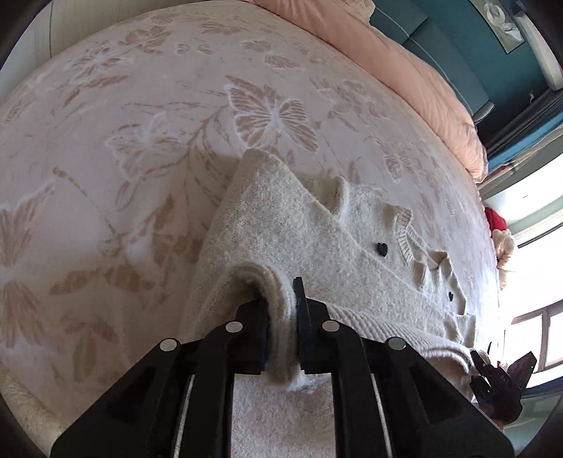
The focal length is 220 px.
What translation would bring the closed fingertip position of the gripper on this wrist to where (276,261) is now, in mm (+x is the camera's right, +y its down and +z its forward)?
(-3, -13, 15)

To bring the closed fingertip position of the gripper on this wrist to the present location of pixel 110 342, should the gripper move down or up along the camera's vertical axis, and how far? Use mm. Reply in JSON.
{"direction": "down", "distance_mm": 35}

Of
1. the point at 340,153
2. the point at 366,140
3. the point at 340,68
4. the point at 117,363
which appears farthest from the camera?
the point at 340,68

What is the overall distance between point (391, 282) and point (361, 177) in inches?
5.71

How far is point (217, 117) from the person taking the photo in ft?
0.629

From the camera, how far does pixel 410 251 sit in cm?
25.2

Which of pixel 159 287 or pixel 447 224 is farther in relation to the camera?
pixel 447 224

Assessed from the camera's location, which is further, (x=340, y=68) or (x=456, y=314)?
(x=340, y=68)

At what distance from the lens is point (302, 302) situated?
98 millimetres

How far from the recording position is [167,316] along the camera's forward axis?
0.114 metres

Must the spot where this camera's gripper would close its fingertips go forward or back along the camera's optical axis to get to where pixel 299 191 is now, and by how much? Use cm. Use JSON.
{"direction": "forward", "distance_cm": 4.2}

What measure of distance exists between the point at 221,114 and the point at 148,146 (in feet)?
0.279

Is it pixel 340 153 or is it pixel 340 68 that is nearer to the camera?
pixel 340 153

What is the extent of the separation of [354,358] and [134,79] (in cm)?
29.7

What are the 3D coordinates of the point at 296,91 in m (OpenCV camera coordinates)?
(0.025, -0.211, 0.285)

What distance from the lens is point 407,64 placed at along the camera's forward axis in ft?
1.922

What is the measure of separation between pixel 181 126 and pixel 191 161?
43mm

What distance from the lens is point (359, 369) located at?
55mm

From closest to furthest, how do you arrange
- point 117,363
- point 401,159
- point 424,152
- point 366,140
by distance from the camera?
point 117,363, point 366,140, point 401,159, point 424,152

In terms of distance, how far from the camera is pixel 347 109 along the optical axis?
1.130ft

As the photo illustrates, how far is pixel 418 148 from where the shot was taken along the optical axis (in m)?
0.491

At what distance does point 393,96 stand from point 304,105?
618mm

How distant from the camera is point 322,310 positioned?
0.301 ft

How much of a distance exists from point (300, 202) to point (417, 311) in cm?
19.6

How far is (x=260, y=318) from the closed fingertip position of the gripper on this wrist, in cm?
4.5

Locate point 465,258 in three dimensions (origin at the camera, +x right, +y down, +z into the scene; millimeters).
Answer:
(495, 79, 420)

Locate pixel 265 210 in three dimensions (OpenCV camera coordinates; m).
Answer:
(-0.010, -0.013, 0.153)
